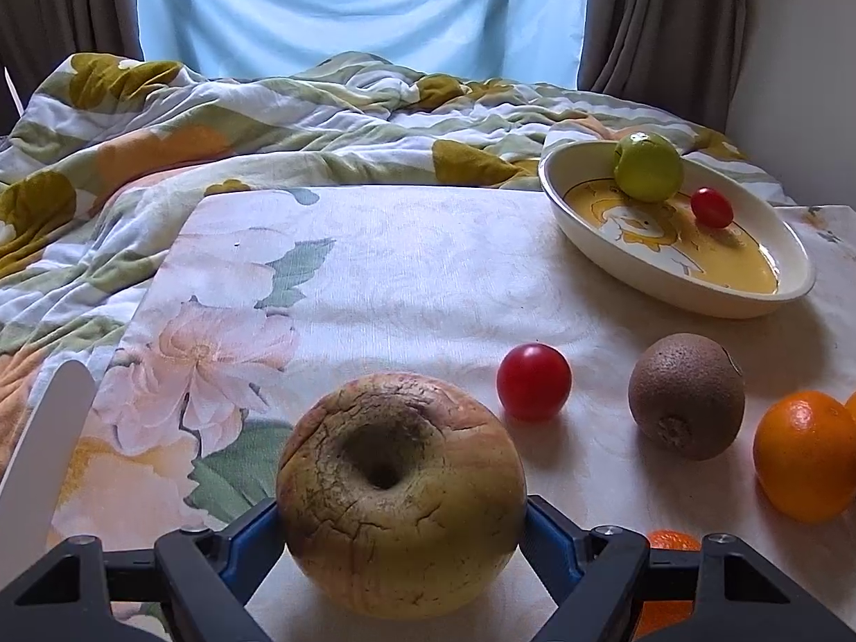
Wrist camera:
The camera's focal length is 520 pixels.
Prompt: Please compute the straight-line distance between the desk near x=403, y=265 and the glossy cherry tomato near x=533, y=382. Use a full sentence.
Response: Measured in 3D, the distance from the desk to the glossy cherry tomato is 12 centimetres.

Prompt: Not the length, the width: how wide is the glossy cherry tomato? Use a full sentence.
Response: The glossy cherry tomato measures 3 centimetres across.

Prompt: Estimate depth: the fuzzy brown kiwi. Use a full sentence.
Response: From the lens, the fuzzy brown kiwi is about 17 centimetres away.

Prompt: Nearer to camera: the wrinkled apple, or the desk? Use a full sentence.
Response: Looking at the wrinkled apple and the desk, the camera sits closer to the wrinkled apple.

